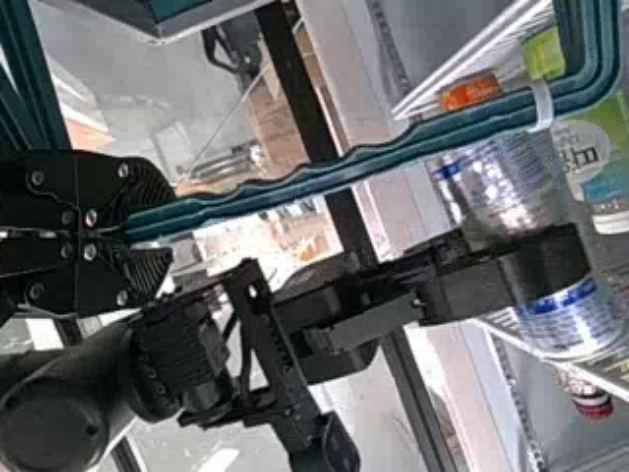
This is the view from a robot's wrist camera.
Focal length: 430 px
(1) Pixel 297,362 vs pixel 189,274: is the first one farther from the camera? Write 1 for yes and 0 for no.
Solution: 0
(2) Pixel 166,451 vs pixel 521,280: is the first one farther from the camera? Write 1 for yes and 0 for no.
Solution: 1
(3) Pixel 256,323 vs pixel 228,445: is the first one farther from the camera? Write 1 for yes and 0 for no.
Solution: 0
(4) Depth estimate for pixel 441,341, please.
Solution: 60.8cm
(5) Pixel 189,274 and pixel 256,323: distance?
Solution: 43.3cm
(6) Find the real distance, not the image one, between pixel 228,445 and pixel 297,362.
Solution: 52.8cm
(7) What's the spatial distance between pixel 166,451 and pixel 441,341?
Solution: 49.2cm
